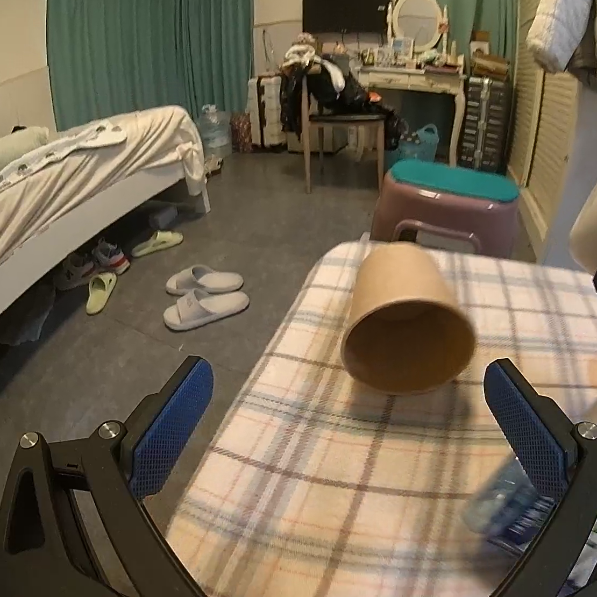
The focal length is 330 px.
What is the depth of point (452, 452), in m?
0.186
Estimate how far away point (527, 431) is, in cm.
7.4
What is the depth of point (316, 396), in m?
0.225
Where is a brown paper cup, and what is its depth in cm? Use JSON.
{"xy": [409, 338], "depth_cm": 26.0}
